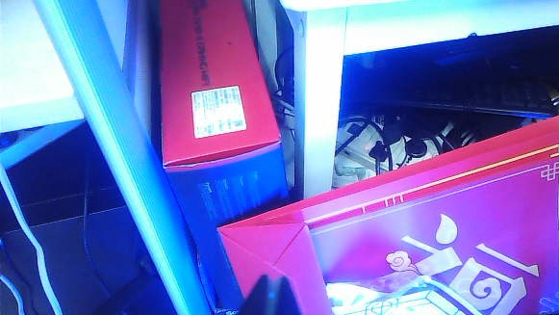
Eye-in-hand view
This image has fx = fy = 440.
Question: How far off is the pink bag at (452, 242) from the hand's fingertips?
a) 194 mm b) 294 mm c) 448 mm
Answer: c

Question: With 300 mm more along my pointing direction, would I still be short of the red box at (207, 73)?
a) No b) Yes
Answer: b

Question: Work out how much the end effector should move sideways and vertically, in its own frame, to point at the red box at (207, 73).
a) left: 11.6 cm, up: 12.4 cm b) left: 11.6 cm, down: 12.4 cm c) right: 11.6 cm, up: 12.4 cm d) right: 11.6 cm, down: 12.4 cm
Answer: b

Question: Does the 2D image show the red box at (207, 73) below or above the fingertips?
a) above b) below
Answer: a

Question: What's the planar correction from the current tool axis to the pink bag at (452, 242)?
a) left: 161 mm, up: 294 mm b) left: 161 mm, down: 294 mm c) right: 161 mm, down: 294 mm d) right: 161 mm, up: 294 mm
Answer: c

